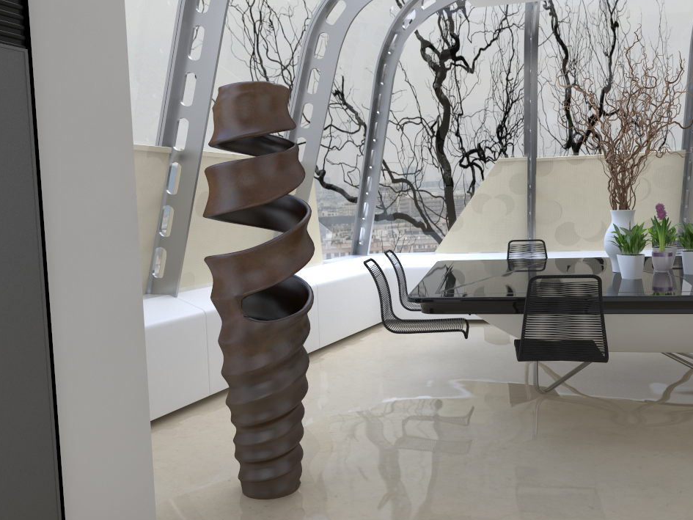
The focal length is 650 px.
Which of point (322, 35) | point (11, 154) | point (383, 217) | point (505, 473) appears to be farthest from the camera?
point (383, 217)

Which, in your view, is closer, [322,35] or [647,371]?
[647,371]

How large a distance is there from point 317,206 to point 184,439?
3316 mm

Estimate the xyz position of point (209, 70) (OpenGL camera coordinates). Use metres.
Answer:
(-0.88, 1.21, -4.14)

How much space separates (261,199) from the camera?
2.69 metres

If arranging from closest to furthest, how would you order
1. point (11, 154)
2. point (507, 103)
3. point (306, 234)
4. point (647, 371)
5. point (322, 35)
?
1. point (11, 154)
2. point (306, 234)
3. point (647, 371)
4. point (322, 35)
5. point (507, 103)

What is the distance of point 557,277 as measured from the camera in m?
3.16

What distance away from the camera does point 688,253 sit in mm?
4261

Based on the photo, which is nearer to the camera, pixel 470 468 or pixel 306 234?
pixel 306 234

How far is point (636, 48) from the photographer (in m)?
6.36

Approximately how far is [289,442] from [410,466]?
0.68 m

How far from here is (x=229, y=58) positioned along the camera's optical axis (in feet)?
15.4

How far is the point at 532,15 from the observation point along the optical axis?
605cm

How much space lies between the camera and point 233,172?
271 cm

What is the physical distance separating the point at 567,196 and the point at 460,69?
1756 millimetres

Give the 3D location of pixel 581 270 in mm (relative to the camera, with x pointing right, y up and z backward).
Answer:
(1720, -75, -4794)

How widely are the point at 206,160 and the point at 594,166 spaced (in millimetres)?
4164

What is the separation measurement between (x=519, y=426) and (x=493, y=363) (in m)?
1.51

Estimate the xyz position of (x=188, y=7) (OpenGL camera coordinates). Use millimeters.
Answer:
(-1012, 1620, -4156)

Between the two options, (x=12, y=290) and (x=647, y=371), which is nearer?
(x=12, y=290)

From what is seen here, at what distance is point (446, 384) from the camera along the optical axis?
183 inches

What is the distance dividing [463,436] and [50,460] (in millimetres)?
2236

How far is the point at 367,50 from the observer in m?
6.46
